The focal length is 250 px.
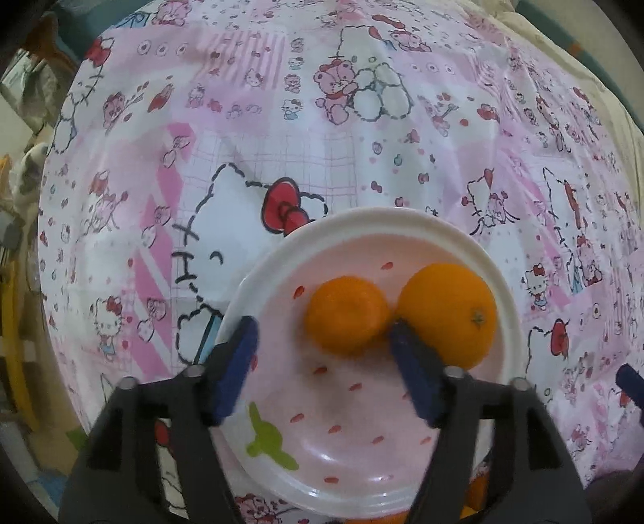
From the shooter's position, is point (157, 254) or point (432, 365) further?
point (157, 254)

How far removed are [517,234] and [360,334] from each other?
0.548 feet

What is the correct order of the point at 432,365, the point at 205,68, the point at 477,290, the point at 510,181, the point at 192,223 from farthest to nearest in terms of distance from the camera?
the point at 510,181 → the point at 205,68 → the point at 192,223 → the point at 477,290 → the point at 432,365

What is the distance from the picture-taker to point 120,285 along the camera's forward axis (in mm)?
113

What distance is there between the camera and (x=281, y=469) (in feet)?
0.334

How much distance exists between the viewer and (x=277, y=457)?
0.107 m

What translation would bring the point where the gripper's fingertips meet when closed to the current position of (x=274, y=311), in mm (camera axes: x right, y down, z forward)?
(-26, -6, 1)

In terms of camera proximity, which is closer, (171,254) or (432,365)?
(432,365)

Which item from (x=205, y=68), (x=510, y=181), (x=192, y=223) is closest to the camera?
(x=192, y=223)

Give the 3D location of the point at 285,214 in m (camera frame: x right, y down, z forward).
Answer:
(-0.024, -0.028, 0.153)

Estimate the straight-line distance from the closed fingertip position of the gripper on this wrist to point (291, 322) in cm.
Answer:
1.9

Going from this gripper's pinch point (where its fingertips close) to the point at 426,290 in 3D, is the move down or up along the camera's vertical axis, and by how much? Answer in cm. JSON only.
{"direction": "up", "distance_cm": 1.9}

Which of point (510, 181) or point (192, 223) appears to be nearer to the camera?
point (192, 223)

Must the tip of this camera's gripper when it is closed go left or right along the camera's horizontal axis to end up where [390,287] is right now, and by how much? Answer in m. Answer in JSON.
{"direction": "right", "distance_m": 0.042}

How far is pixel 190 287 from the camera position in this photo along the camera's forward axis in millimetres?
127

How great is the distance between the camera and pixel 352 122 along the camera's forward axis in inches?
6.65

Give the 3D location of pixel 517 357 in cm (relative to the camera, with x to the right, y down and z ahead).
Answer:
(13.9, 7.1, 12.7)

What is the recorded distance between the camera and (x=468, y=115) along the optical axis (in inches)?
7.27

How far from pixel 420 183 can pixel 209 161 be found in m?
0.146

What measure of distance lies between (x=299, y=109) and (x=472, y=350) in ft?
0.656

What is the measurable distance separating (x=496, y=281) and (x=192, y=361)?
0.656 ft

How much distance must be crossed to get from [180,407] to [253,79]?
23.2 cm

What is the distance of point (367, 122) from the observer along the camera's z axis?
0.549ft

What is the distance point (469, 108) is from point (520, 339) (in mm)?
219

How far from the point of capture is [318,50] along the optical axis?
18.5 centimetres

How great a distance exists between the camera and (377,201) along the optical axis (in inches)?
6.31

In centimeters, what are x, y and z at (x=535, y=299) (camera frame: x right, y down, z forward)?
(17.7, 3.4, 15.0)
